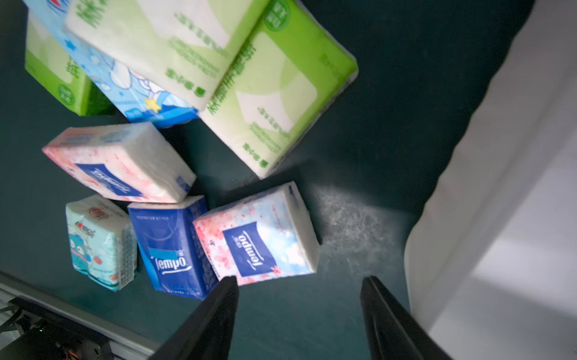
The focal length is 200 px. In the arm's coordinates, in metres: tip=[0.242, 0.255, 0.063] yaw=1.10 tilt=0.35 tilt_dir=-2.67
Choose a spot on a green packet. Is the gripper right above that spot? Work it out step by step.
Green packet: at (293, 69)
Going straight down, the gripper lands at: (314, 253)
Gap right in the picture ≈ -0.011 m
Gap up in the picture ≈ 0.094 m
Picture right, in the arm's axes = (cos(yaw), sin(yaw)) = (cos(1.10), sin(1.10)) = (0.454, 0.891)
Picture up, in the arm's axes = (-sin(yaw), cos(yaw)) = (-0.891, 0.454)
Move = gap right × picture right + gap up × picture up = -0.011 × (0.454, 0.891) + 0.094 × (-0.891, 0.454) = (-0.089, 0.033) m
Target = tip + move = (0.242, 0.255) + (-0.089, 0.033) = (0.153, 0.288) m
Distance to move = √((-0.089)² + 0.033²) = 0.095 m
Lined up (within 0.02 m)? 0.095 ≥ 0.02, so no
